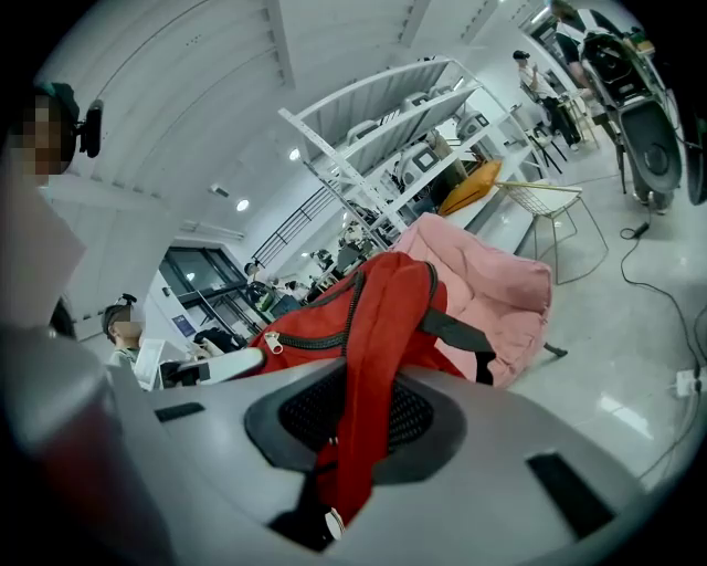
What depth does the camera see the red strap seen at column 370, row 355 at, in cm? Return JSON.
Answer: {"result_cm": 8.9}
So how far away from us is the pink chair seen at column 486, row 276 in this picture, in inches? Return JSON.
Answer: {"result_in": 22.8}
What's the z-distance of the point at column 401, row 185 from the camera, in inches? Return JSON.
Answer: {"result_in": 52.4}
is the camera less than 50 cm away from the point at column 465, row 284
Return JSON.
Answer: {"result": false}
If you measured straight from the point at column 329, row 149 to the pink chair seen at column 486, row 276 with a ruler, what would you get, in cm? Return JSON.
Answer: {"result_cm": 104.9}
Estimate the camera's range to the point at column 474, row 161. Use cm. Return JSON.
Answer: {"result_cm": 364.6}
